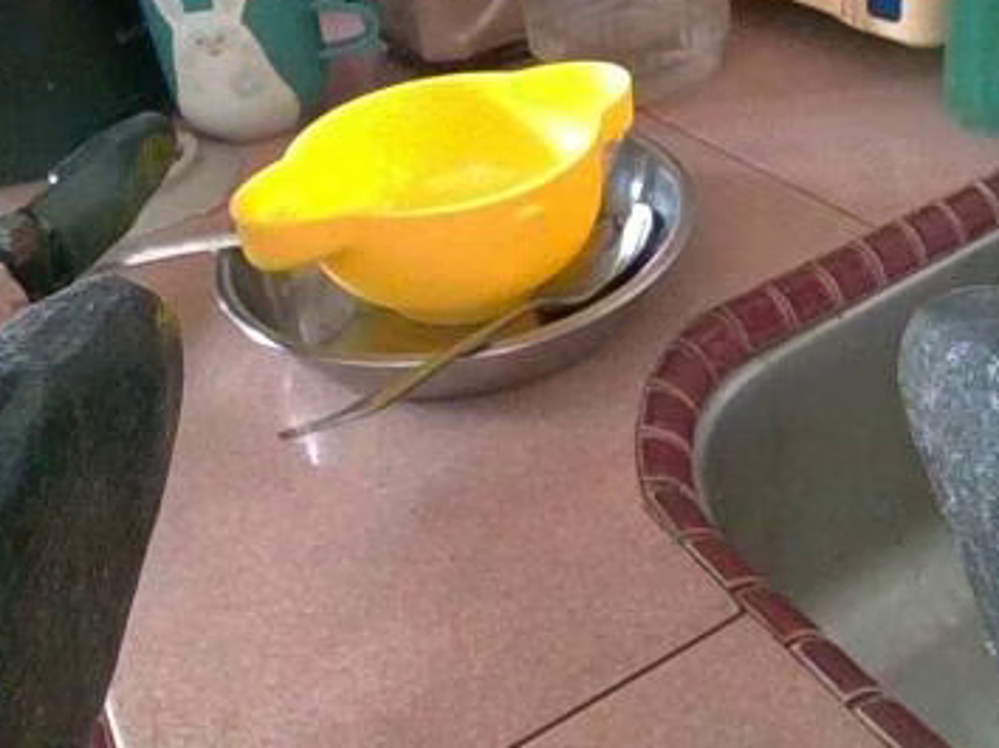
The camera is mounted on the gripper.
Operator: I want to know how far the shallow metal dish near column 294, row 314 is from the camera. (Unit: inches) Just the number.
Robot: 14.9
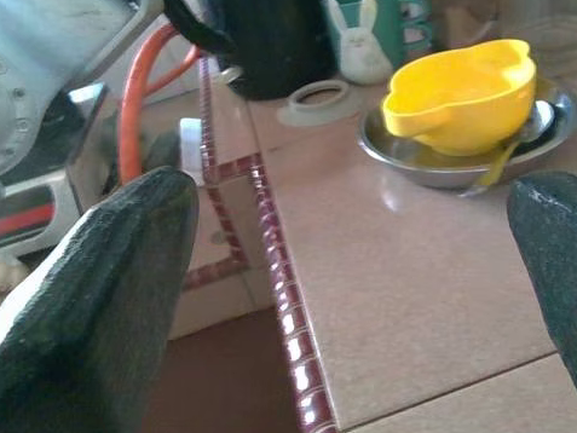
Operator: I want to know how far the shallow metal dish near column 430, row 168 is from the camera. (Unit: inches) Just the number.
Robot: 12.9
